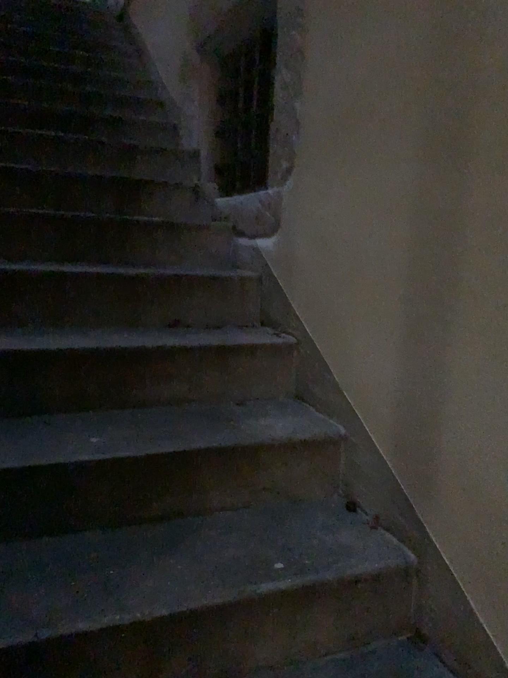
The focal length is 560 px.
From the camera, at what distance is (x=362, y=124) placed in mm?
1394

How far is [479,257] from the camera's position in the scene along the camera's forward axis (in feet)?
3.40

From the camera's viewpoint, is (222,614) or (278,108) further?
(278,108)

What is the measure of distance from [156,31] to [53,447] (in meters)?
2.96

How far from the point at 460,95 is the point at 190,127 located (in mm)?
2161

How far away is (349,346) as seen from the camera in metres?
1.49

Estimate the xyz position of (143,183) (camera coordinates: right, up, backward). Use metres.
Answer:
(-0.48, 0.65, -2.47)

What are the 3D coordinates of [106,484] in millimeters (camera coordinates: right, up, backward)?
(-332, -345, -1273)

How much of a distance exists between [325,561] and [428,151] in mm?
881

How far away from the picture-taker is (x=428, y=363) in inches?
46.8

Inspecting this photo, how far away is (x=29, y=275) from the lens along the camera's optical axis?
1753mm

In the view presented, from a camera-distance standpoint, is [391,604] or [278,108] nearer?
[391,604]

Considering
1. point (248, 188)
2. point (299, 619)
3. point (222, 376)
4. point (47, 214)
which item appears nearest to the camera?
point (299, 619)

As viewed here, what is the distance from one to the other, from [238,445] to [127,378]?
1.30ft

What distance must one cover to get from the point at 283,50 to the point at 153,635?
1.75 metres

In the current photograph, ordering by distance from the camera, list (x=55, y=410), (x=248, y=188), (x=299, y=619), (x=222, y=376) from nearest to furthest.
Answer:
(x=299, y=619)
(x=55, y=410)
(x=222, y=376)
(x=248, y=188)

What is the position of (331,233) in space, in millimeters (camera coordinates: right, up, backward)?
(214, 271, -1554)

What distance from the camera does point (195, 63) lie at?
9.68ft

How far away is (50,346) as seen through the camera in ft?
4.92

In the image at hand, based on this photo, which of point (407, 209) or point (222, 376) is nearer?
point (407, 209)

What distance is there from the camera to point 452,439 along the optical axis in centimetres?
112

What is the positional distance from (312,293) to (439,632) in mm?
913

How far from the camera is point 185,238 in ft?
7.36
